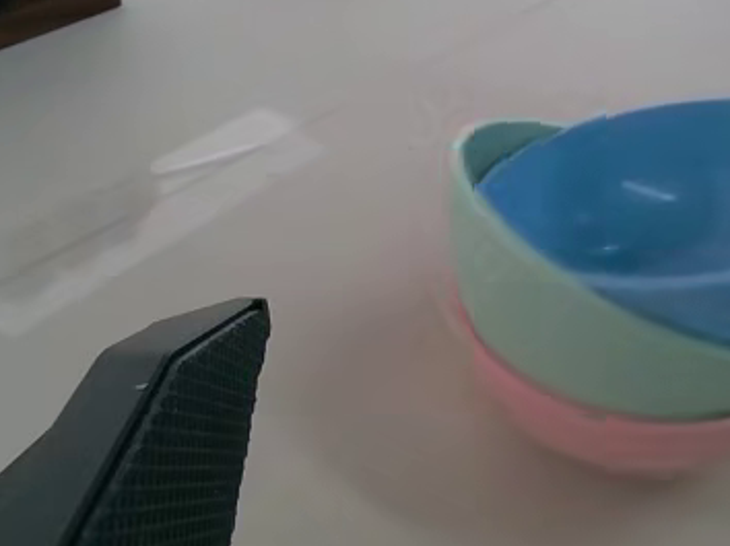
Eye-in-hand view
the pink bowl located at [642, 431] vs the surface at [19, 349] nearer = the pink bowl located at [642, 431]
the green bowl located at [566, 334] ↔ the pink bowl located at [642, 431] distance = 37 mm
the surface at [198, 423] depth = 82 mm
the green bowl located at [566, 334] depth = 205 mm
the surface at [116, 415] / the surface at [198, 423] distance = 11 mm
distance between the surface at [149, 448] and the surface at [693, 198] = 249 mm
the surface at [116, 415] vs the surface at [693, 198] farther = the surface at [693, 198]
